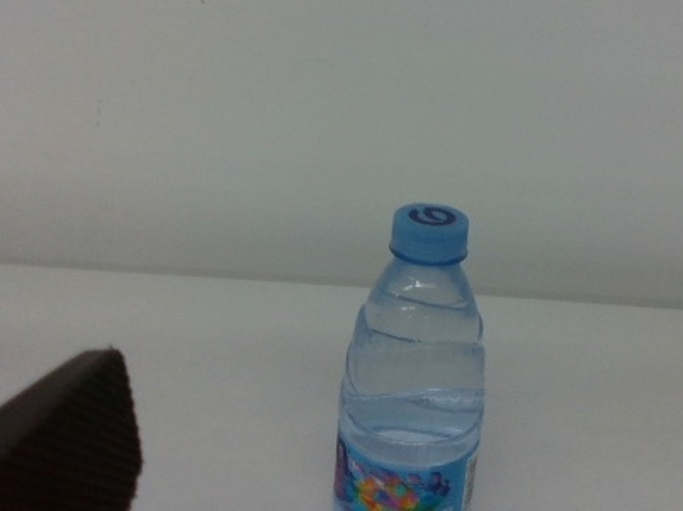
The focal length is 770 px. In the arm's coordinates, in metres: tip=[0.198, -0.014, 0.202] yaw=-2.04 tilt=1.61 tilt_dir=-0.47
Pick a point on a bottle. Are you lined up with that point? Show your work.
Bottle: pixel (413, 369)
Where the gripper would land if lowered straight down: below the picture
Gap right in the picture ≈ 0.008 m
Gap up in the picture ≈ 0.207 m
Picture right, in the arm's axes = (cos(yaw), sin(yaw)) = (cos(-2.04), sin(-2.04)) = (-0.452, -0.892)
Picture up, in the arm's axes = (-sin(yaw), cos(yaw)) = (0.892, -0.452)
Move = gap right * picture right + gap up * picture up = 0.008 * (-0.452, -0.892) + 0.207 * (0.892, -0.452) = (0.181, -0.101) m
New position = tip + move = (0.198, -0.014) + (0.181, -0.101) = (0.379, -0.115) m
Length of the move = sqrt(0.181^2 + (-0.101)^2) = 0.207 m
Lined up (within 0.02 m)? 0.207 >= 0.02, so no
